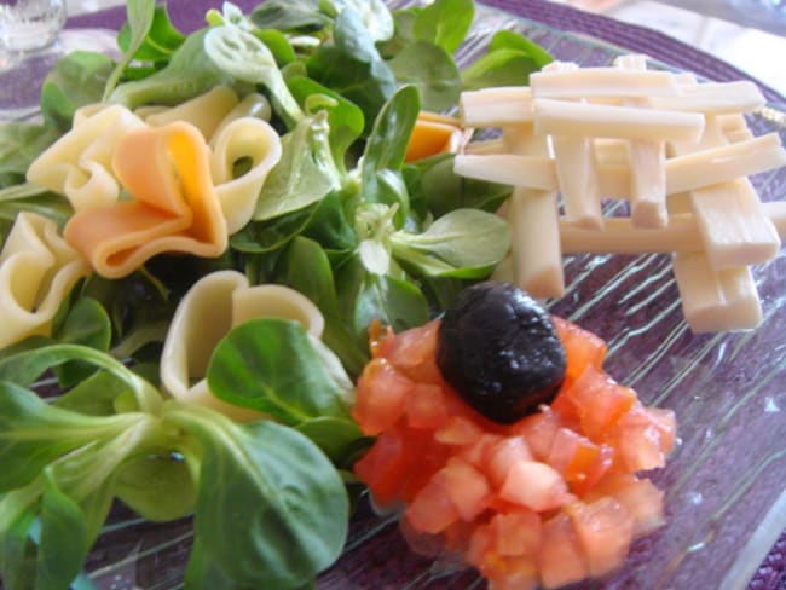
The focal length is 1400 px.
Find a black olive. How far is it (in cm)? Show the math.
Position in the image: (500, 351)
Edge pixels: (466, 289), (533, 411)
Size in pixels = √((533 - 466)² + (411 - 289)²) = 139 px
True size ≈ 2.1 cm
Distance = focal length · true size / size in pixels = 1400 · 2.1 / 139 = 21.2 cm
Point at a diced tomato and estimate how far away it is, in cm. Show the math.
Position in the image: (383, 467)
Edge pixels: (377, 501), (391, 431)
Size in pixels = √((391 - 377)² + (501 - 431)²) = 71 px
True size ≈ 1.1 cm
Distance = focal length · true size / size in pixels = 1400 · 1.1 / 71 = 21.7 cm
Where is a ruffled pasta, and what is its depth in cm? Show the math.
Position in the image: (154, 203)
Edge pixels: (94, 269), (206, 145)
Size in pixels = √((206 - 94)² + (269 - 145)²) = 167 px
True size ≈ 2.8 cm
Distance = focal length · true size / size in pixels = 1400 · 2.8 / 167 = 23.5 cm
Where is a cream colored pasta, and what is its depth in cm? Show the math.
Position in the image: (223, 317)
Edge pixels: (162, 382), (281, 285)
Size in pixels = √((281 - 162)² + (382 - 285)²) = 154 px
True size ≈ 2.5 cm
Distance = focal length · true size / size in pixels = 1400 · 2.5 / 154 = 22.7 cm
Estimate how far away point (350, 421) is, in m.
0.212
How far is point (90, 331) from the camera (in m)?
0.228
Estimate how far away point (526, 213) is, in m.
0.250
